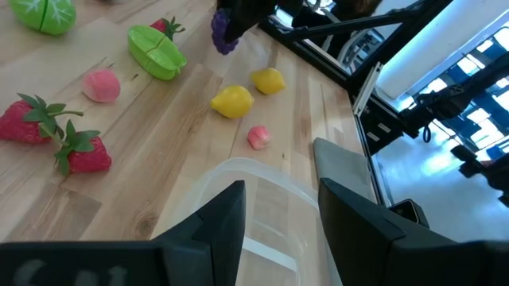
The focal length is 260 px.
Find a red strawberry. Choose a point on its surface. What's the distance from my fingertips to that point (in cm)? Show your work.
Where the fingertips would meet: at (281, 190), depth: about 11.0 cm
Red strawberry: at (29, 112), depth: about 18.0 cm
Forward = object depth - fingertip depth = 18.0 - 11.0 = 7.0 cm
Right of the fingertips: about -17.1 cm
Down from the fingertips: about -4.3 cm
Distance = sqrt(forward^2 + right^2 + down^2) = sqrt(7.0^2 + (-17.1)^2 + (-4.3)^2) = 19.0 cm
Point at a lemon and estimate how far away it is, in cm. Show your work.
Location: (232, 102)
Edges: (221, 114), (246, 89)
Size in pixels = sqrt((246 - 221)^2 + (114 - 89)^2) = 35 px
True size: about 4.6 cm
Distance from the camera = focal length * true size / size in pixels = 260 * 4.6 / 35 = 34.2 cm
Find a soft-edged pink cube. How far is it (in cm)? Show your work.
Location: (101, 83)
Edges: (101, 70), (101, 102)
Size in pixels = 102 - 70 = 32 px
True size: about 3.0 cm
Distance from the camera = focal length * true size / size in pixels = 260 * 3.0 / 32 = 24.4 cm
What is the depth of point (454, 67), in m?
3.473
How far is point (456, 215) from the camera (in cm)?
285.5
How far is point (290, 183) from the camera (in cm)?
34.1
